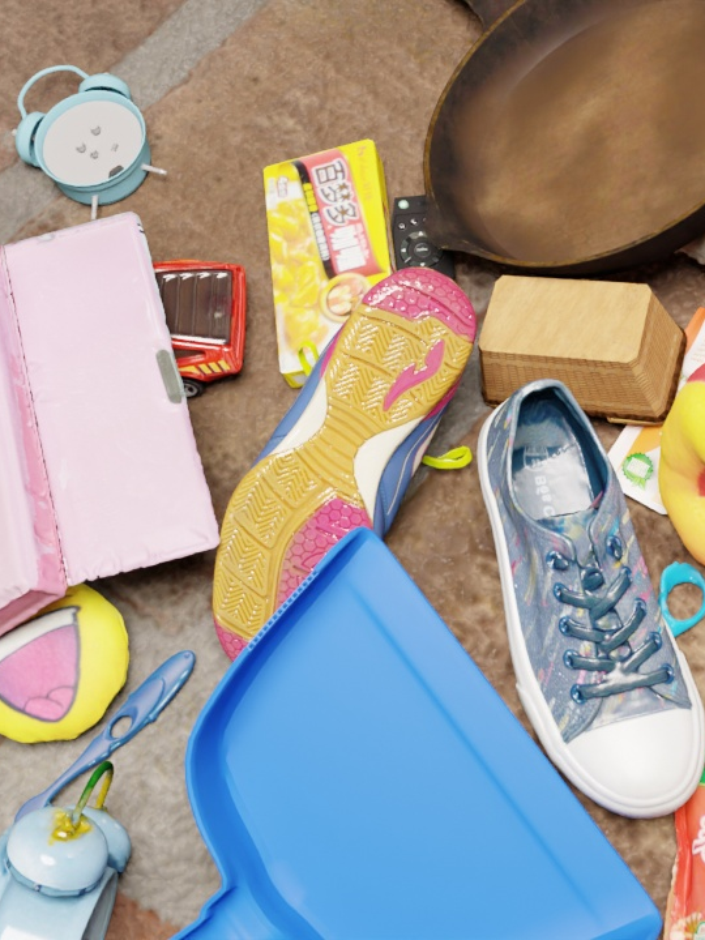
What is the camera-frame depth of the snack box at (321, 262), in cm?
74.6
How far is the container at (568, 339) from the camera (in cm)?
67.9
